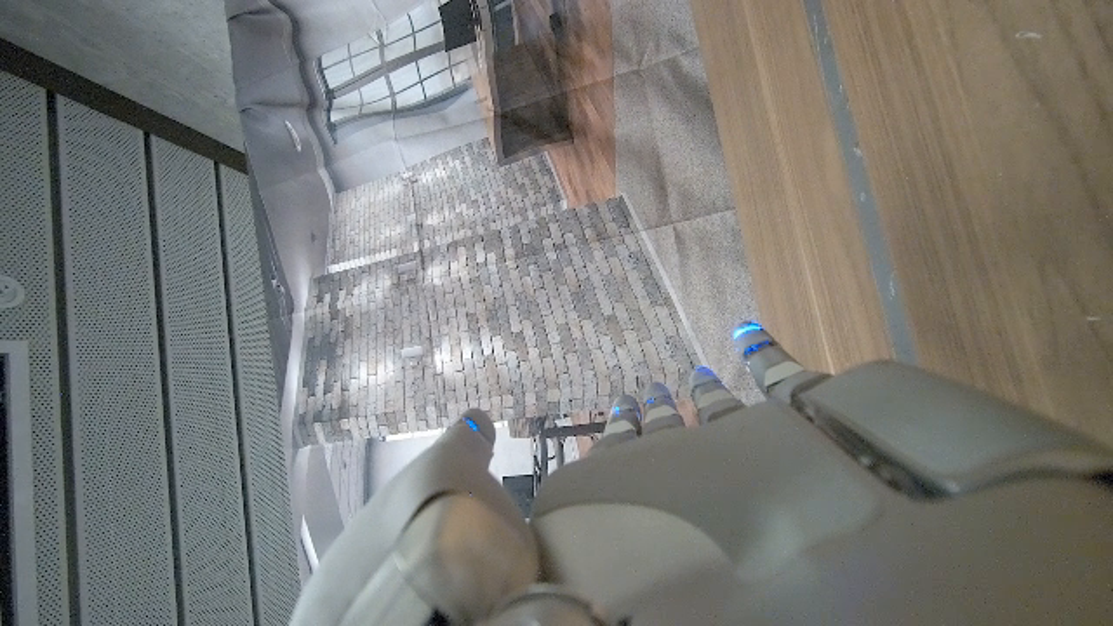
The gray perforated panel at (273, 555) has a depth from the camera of 134cm.
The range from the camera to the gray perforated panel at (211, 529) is 119cm.
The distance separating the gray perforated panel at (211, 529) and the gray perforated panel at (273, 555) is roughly 23cm.
